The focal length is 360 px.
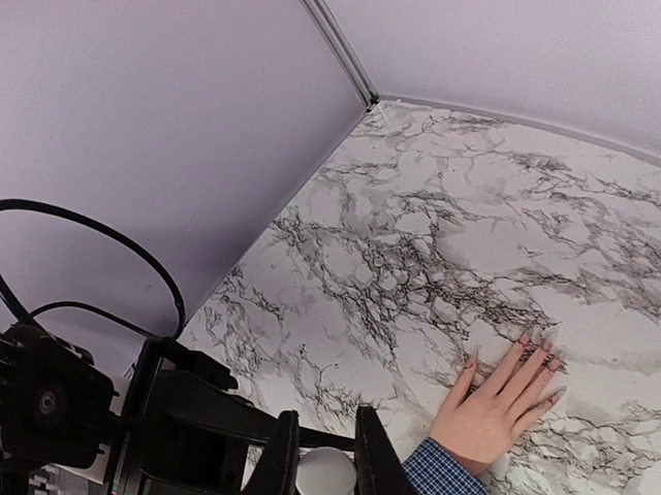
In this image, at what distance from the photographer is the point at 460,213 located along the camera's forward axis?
0.470 meters

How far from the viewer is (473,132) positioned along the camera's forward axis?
53.8 cm

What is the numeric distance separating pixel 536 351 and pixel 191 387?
33.2cm

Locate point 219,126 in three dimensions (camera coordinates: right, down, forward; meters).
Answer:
(-0.186, -0.216, 0.608)

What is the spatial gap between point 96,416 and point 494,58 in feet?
2.031

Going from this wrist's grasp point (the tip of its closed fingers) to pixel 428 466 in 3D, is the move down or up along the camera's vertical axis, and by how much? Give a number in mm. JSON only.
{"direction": "down", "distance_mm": 155}

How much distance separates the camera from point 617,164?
367 mm

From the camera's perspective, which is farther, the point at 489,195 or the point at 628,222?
the point at 489,195

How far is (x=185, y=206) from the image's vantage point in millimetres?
623

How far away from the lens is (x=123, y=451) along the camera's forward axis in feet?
0.382

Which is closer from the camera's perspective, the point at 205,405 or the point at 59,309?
the point at 205,405

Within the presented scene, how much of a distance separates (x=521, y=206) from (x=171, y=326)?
0.675 meters

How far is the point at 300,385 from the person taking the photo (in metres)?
0.453

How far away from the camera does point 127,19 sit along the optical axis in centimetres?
43.3

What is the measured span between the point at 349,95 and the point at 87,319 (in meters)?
0.726

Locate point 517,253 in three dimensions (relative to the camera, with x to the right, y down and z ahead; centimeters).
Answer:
(24.1, 1.0, 39.3)

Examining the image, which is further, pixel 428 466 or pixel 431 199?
pixel 431 199

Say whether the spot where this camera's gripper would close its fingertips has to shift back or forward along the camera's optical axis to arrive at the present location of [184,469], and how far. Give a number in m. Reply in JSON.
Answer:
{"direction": "forward", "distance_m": 0.029}

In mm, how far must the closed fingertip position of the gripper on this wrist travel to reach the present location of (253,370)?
446

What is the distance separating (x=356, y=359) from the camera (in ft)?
1.418

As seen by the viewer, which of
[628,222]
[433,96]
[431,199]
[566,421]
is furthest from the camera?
[433,96]

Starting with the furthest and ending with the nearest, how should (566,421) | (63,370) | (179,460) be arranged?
(566,421), (179,460), (63,370)

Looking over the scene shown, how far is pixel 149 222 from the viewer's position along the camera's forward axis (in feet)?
1.932

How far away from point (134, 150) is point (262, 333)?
372 mm

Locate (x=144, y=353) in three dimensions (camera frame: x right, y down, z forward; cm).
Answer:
(-8.4, 5.1, 14.9)

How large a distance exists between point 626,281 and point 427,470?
298mm

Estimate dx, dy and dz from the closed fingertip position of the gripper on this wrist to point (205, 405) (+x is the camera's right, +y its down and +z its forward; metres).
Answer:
(-0.047, 0.011, 0.031)
